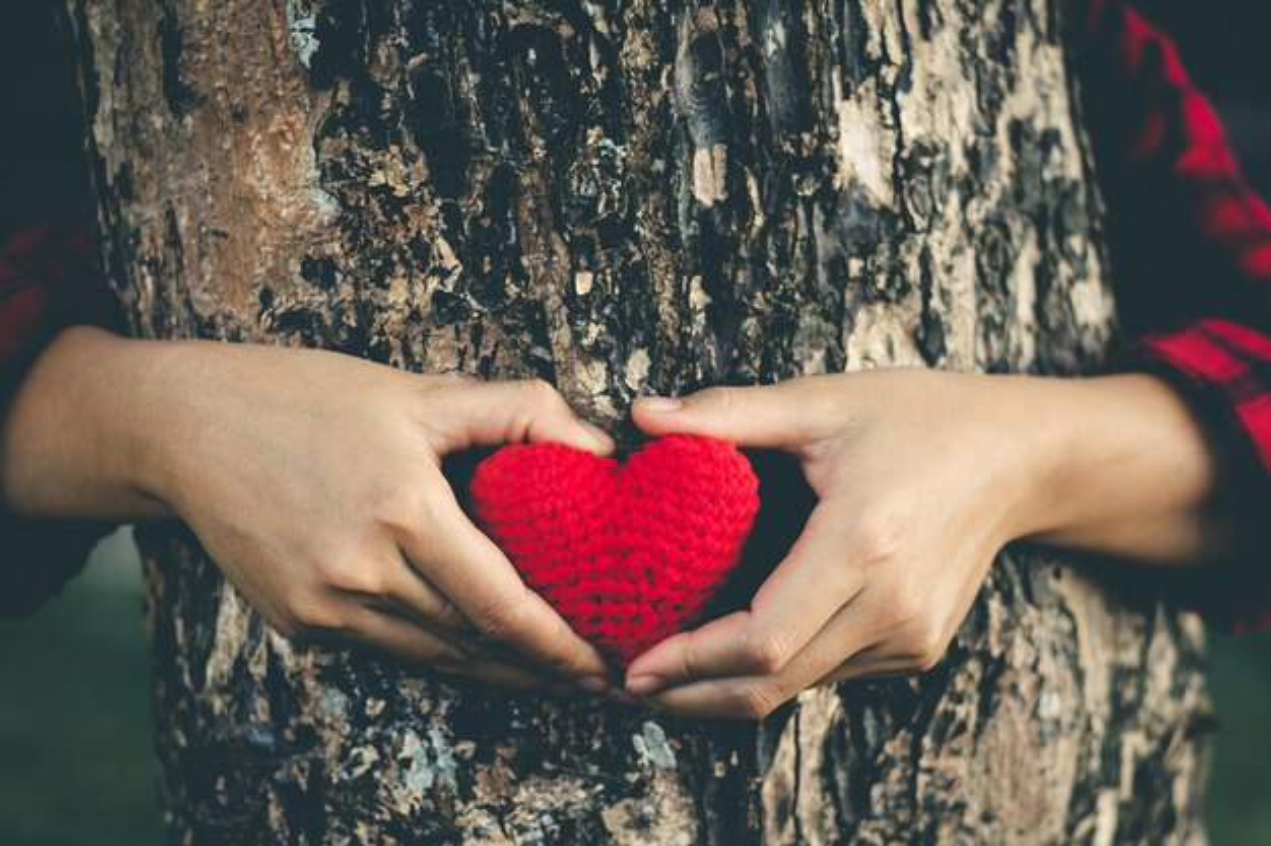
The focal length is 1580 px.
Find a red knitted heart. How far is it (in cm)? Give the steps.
Pixel: (620, 532)
Opposite edges: (478, 520), (744, 540)
Size in pixels = √((744 - 478)² + (540 - 520)²) = 267 px
True size ≈ 9.0 cm
Distance from the camera = focal length · true size / size in pixels = 1580 · 9.0 / 267 = 53.3 cm
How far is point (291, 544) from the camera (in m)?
0.529
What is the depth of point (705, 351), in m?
0.572
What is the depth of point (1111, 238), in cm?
68.3
